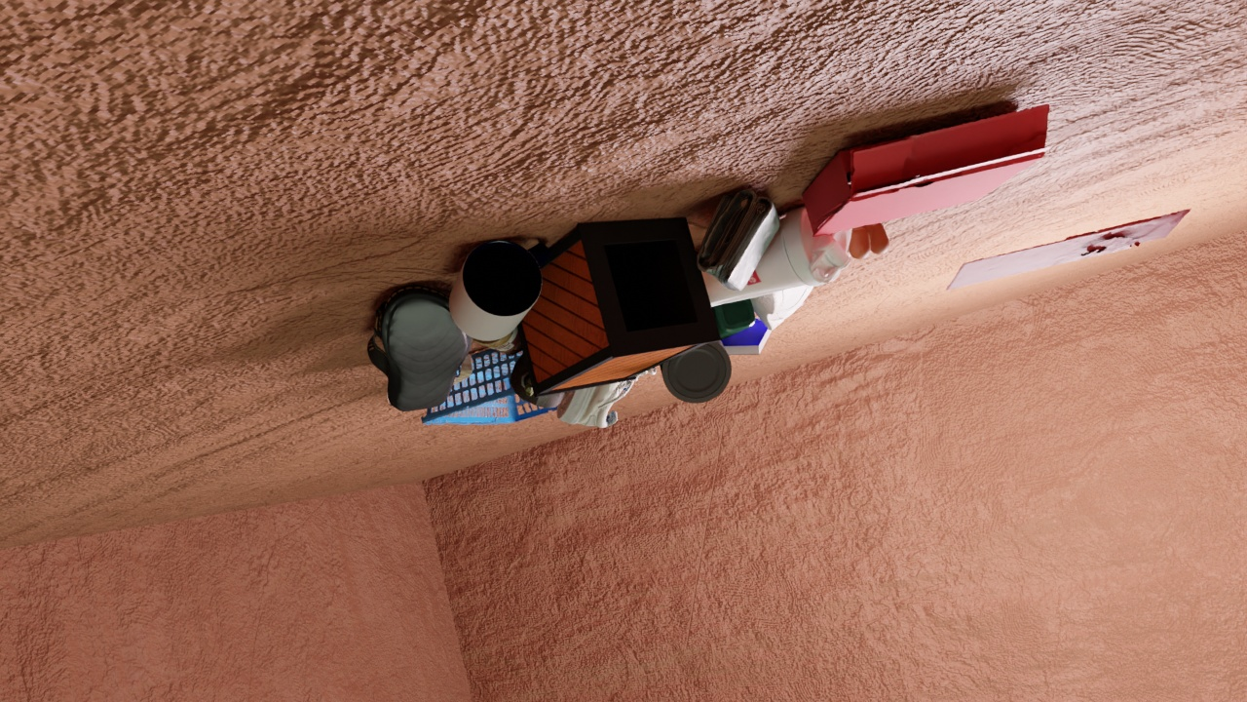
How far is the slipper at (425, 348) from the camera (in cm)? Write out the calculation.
Opposite edges: (418, 285), (418, 410)
Real size parallel to the image plane ≈ 14.8 cm
Apparent size = 410 - 285 = 125 px
Focal length ≈ 890 px
Distance = focal length · real size / apparent size = 890 · 14.8 / 125 = 105.4 cm
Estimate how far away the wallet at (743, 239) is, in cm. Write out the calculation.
Opposite edges: (765, 196), (718, 281)
Real size parallel to the image plane ≈ 10.5 cm
Apparent size = √((765 - 718)² + (281 - 196)²) = 97 px
Distance = focal length · real size / apparent size = 890 · 10.5 / 97 = 96.3 cm
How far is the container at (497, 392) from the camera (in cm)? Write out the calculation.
Opposite edges: (427, 411), (555, 410)
Real size parallel to the image plane ≈ 21.8 cm
Apparent size = √((555 - 427)² + (411 - 410)²) = 128 px
Distance = focal length · real size / apparent size = 890 · 21.8 / 128 = 151.6 cm
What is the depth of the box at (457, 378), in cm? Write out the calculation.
Opposite edges: (395, 407), (473, 361)
Real size parallel to the image plane ≈ 12.7 cm
Apparent size = √((473 - 395)² + (407 - 361)²) = 91 px
Distance = focal length · real size / apparent size = 890 · 12.7 / 91 = 124.2 cm
